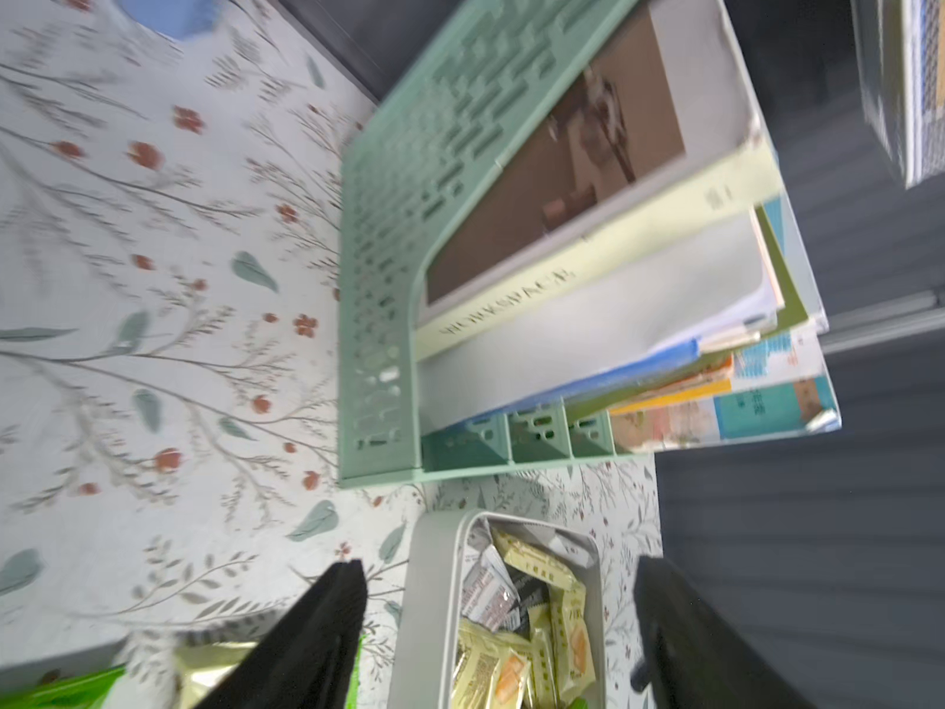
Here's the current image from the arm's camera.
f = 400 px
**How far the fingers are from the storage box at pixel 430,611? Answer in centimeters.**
20.6

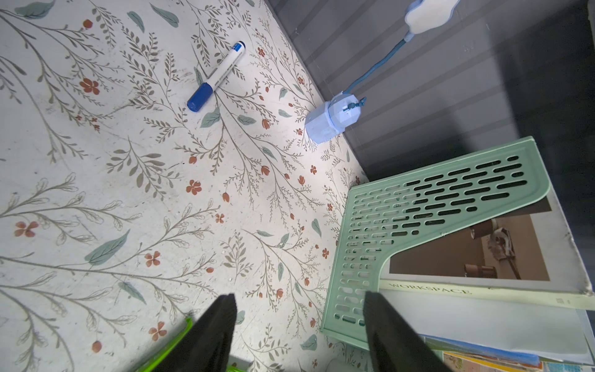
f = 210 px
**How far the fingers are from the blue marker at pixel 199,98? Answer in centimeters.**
25.3

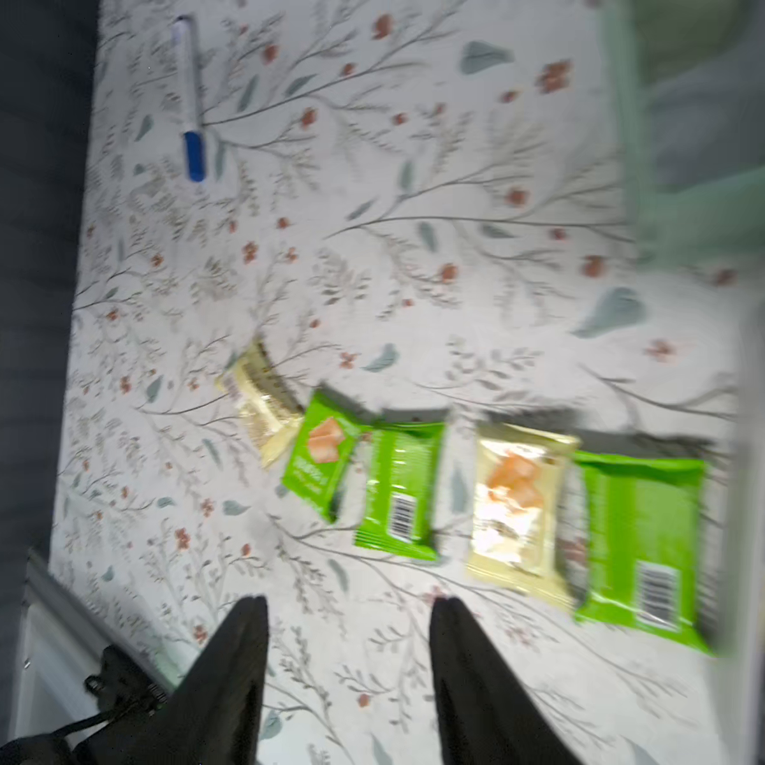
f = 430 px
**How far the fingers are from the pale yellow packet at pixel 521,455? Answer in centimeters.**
15.2

